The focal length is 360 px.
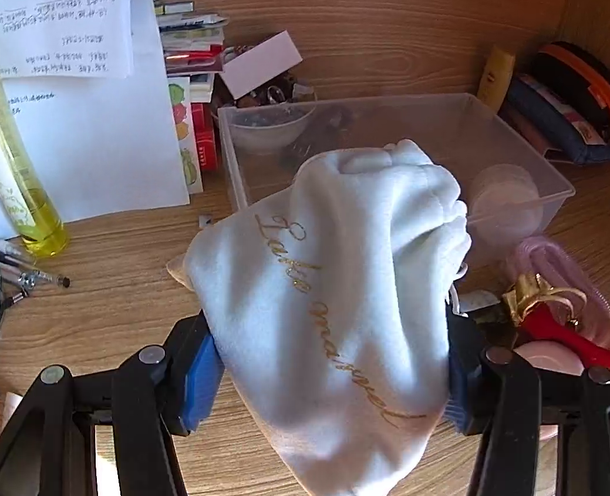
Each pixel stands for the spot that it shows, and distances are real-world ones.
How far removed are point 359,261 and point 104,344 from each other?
0.685ft

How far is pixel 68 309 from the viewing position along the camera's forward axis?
231 mm

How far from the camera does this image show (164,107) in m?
0.23

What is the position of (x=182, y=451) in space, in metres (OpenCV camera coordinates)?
(-0.073, 0.122, 0.180)

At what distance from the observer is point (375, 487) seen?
89mm

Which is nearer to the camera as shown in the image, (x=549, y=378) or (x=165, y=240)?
(x=549, y=378)

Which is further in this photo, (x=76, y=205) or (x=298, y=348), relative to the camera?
(x=76, y=205)

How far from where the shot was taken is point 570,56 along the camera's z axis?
0.33 metres

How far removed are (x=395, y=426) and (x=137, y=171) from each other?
0.879 ft

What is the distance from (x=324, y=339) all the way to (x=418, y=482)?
15.2 centimetres

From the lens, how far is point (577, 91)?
33.5 cm

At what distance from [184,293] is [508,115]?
19.07 inches

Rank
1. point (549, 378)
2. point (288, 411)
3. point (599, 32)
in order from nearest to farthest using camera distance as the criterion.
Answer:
point (549, 378) < point (288, 411) < point (599, 32)

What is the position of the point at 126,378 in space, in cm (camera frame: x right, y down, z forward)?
(-4.1, 3.2, 7.3)

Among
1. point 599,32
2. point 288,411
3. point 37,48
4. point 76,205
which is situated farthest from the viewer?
point 599,32

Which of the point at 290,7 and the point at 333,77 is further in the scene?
the point at 333,77

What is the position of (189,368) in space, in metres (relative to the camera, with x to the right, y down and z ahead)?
(-0.028, 0.030, 0.081)

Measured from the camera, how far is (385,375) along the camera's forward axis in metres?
0.09

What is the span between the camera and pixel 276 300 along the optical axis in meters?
0.10

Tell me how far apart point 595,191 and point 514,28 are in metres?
0.26

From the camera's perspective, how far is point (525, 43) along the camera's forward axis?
39.9cm

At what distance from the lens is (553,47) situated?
1.173 feet
